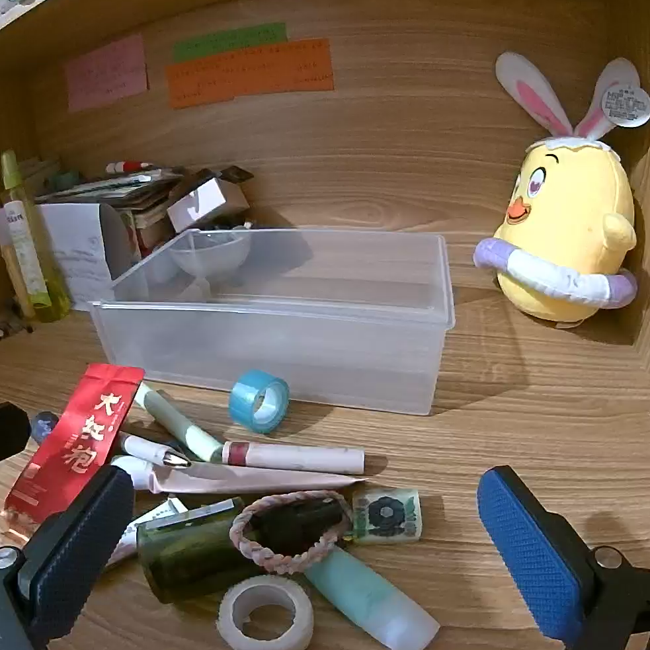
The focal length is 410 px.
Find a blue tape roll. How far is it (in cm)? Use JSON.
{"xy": [258, 401], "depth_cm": 25.8}
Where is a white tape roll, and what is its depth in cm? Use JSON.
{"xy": [266, 619], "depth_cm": 16.0}
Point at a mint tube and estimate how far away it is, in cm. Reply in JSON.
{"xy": [371, 598], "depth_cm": 15.2}
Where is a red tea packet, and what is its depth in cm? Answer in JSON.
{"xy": [74, 447], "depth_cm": 20.6}
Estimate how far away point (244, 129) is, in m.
0.433
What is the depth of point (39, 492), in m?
0.182
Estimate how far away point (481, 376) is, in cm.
29.3
